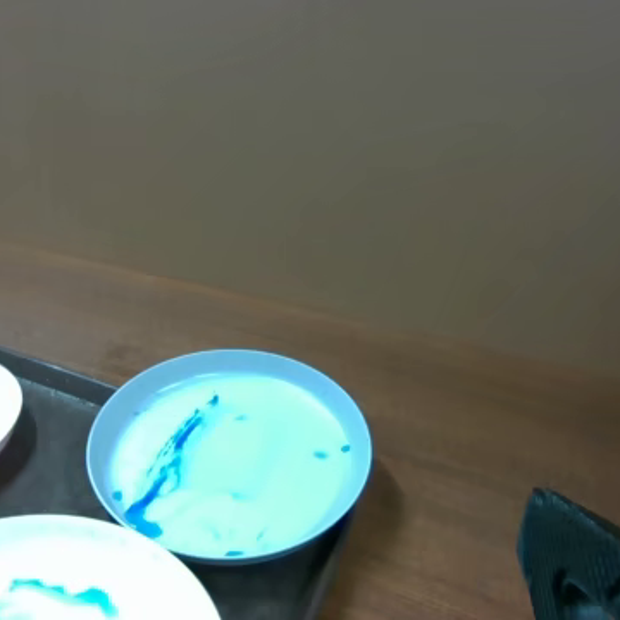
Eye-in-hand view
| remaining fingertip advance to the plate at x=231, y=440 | 24 cm |
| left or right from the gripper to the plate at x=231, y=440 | Left |
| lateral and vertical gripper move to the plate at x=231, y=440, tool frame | 2 cm left, 17 cm down |
